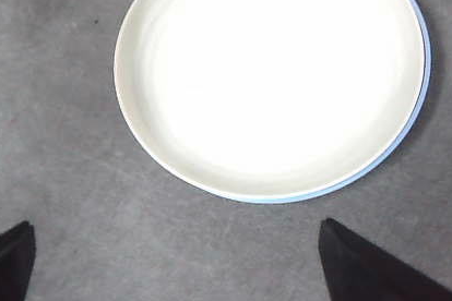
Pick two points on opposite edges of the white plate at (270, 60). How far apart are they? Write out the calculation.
Physical size ≈ 21.7 cm
Opposite edges: (114, 64), (430, 64)
Apparent size = 430 − 114 = 316 px
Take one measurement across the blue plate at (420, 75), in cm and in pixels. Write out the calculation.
Physical size ≈ 21.7 cm
Opposite edges: (114, 64), (430, 64)
Apparent size = 430 − 114 = 316 px
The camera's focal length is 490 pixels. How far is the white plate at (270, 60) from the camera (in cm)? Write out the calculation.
Distance = focal length × physical size ÷ apparent size = 490 × 21.7 ÷ 316 = 33.6 cm
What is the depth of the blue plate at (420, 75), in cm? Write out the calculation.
Distance = focal length × physical size ÷ apparent size = 490 × 21.7 ÷ 316 = 33.6 cm
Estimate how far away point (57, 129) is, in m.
0.392
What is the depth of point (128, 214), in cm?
35.1
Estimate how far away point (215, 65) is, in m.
0.367
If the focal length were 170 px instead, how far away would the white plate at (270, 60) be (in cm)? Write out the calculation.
Distance = focal length × physical size ÷ apparent size = 170 × 21.7 ÷ 316 = 11.7 cm
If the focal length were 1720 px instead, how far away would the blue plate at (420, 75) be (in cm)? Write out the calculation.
Distance = focal length × physical size ÷ apparent size = 1720 × 21.7 ÷ 316 = 118.1 cm
